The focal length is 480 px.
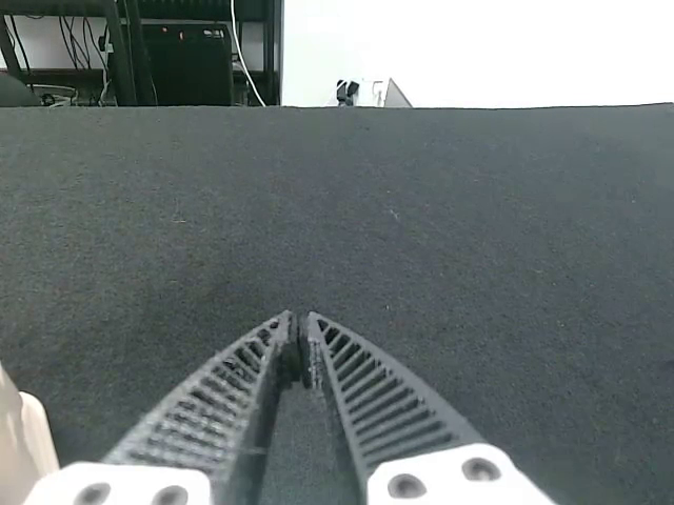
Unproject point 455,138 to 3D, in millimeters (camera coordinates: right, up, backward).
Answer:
(125, 108, -484)

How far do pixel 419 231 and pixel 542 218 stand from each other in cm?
11.0

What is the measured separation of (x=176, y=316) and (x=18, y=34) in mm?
1821

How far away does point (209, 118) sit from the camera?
0.472 meters

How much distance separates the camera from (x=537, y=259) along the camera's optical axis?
35.5cm

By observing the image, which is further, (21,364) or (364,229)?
(364,229)

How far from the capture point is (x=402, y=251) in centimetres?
35.0

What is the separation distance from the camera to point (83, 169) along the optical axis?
0.393 metres

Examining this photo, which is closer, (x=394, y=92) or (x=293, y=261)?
(x=293, y=261)

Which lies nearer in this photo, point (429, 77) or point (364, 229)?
point (364, 229)

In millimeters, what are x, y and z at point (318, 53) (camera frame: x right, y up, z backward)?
(-43, 651, -1621)

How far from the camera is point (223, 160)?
0.419 metres

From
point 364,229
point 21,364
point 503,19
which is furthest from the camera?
point 503,19

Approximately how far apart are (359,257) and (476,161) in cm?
18.3

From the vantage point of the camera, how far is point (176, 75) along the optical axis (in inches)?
61.42

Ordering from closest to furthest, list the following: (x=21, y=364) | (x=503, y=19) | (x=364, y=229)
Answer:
(x=21, y=364)
(x=364, y=229)
(x=503, y=19)

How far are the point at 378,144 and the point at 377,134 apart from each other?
0.021 meters

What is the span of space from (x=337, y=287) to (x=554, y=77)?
1.226 meters

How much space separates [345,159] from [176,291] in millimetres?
203

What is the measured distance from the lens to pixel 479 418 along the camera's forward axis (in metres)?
0.256

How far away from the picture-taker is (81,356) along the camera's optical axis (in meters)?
0.268

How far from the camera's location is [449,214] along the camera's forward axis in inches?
15.27

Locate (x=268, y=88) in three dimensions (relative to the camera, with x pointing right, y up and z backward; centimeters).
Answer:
(-24.8, 61.2, -187.2)
